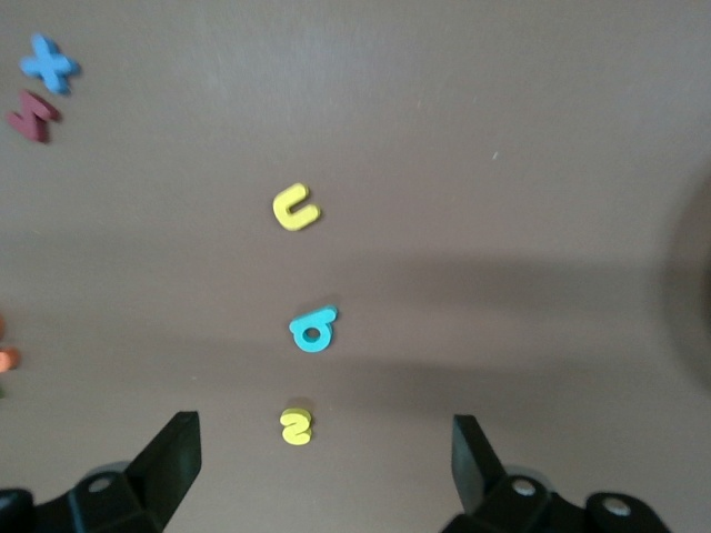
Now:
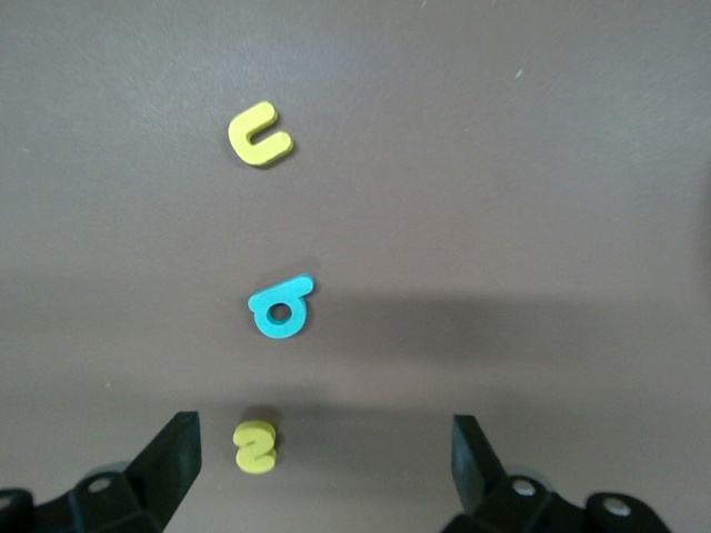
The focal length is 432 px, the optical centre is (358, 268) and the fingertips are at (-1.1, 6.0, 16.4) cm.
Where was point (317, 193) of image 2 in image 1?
[338, 247]
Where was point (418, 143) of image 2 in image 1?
[415, 209]
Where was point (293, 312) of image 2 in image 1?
[322, 334]
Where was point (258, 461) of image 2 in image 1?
[298, 436]
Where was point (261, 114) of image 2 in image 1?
[296, 193]
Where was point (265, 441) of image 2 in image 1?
[303, 423]
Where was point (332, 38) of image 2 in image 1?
[349, 132]
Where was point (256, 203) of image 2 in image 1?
[293, 255]
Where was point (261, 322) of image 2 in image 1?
[298, 340]
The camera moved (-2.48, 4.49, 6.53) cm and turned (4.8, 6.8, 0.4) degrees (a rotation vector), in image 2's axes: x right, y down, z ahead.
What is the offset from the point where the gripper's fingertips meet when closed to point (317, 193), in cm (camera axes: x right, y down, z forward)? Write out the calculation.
In image 1: (338, 247)
Lens distortion: small
Without the rotation = (338, 247) rotated by (-4.8, -6.8, -0.4) degrees = (286, 284)
Shift in y = 284 − 193 = 91 px
Pixels from centre = 284 − 268 = 16 px
Depth = (focal length × move down − pixels from centre × move ahead) / shift = (432 × 4.49 − 16 × 6.53) / 91 = (1939.68 − 104.48) / 91 = 1835.2 / 91 = 20.2 cm
Right of the camera = (x − centre x) × depth / focal length = (317 − 358) × 20.2 / 432 = -1.9 cm
Down from the camera = (y − centre y) × depth / focal length = (193 − 268) × 20.2 / 432 = -3.5 cm
Offset = (right, down, depth) − fingertips = (-1.9, -3.5, 20.2) − (-1.1, 6.0, 16.4) = (-0.8, -9.5, 3.8) cm
Would the fingertips close on that exact spot? no
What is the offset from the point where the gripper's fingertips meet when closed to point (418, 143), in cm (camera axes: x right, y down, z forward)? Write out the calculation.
In image 1: (415, 209)
Lens distortion: small
Without the rotation = (415, 209) rotated by (-4.8, -6.8, -0.4) degrees = (363, 246)
Shift in y = 246 − 143 = 103 px
Pixels from centre = 246 − 268 = -22 px
Depth = (focal length × move down − pixels from centre × move ahead) / shift = (432 × 4.49 − (-22) × 6.53) / 103 = (1939.68 − (-143.66)) / 103 = 2083.34 / 103 = 20.2 cm
Right of the camera = (x − centre x) × depth / focal length = (418 − 358) × 20.2 / 432 = 2.8 cm
Down from the camera = (y − centre y) × depth / focal length = (143 − 268) × 20.2 / 432 = -5.8 cm
Offset = (right, down, depth) − fingertips = (2.8, -5.8, 20.2) − (-1.1, 6.0, 16.4) = (3.9, -11.8, 3.8) cm
Would the fingertips close on that exact spot? no
